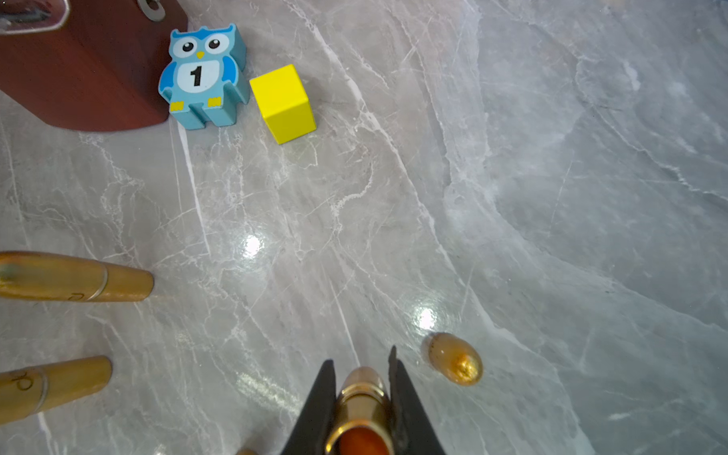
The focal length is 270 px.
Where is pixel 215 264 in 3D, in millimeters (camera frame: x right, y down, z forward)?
(-93, 21, 168)

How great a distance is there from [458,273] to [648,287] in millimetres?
110

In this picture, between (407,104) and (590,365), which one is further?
(407,104)

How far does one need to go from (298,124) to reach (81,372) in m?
0.172

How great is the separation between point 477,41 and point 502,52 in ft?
0.069

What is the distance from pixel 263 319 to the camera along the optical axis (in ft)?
0.523

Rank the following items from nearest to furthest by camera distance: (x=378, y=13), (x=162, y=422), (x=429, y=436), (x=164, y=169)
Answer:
(x=429, y=436)
(x=162, y=422)
(x=164, y=169)
(x=378, y=13)

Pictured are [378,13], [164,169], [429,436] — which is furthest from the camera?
[378,13]

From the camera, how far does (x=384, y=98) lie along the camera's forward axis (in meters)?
0.196

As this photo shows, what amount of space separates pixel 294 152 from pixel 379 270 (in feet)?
0.316

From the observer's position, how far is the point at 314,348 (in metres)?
0.155

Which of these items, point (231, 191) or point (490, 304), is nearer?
point (490, 304)

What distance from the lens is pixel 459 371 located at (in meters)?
0.119

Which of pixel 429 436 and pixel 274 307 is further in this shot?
pixel 274 307

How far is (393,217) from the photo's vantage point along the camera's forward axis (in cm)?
17.3

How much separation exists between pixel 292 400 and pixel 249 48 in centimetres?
23.6

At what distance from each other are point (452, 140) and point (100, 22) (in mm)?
225

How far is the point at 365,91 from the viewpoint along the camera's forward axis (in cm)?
19.9

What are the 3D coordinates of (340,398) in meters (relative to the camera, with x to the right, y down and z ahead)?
(-0.007, 0.046, 0.078)

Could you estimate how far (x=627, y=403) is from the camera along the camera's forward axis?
14.4 cm

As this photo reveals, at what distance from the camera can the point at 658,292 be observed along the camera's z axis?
0.518 feet

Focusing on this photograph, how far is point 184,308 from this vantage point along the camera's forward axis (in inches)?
6.38

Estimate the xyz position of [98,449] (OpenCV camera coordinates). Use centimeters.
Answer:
(-14.1, 11.0, 14.5)
